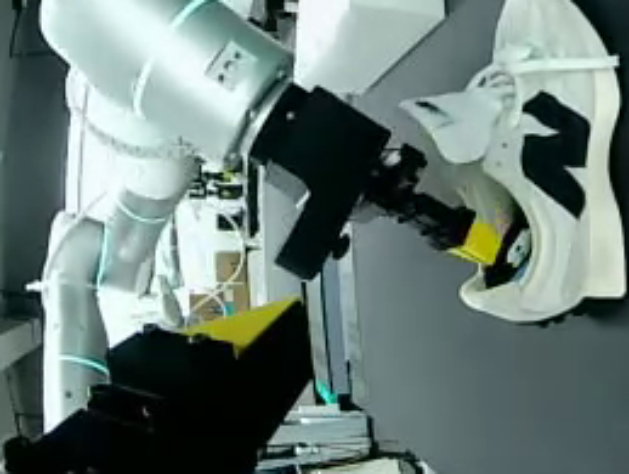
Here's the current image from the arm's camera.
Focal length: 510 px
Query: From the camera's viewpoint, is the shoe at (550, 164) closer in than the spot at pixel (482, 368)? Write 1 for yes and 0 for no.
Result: 1
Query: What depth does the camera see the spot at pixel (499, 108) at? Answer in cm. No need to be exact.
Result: 36 cm.
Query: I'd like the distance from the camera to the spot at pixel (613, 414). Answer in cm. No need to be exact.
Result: 37 cm.
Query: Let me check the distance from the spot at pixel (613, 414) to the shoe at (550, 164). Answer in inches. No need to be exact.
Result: 9 in.
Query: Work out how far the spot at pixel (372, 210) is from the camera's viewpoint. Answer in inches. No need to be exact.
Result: 14 in.
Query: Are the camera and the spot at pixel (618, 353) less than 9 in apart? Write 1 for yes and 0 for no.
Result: 0
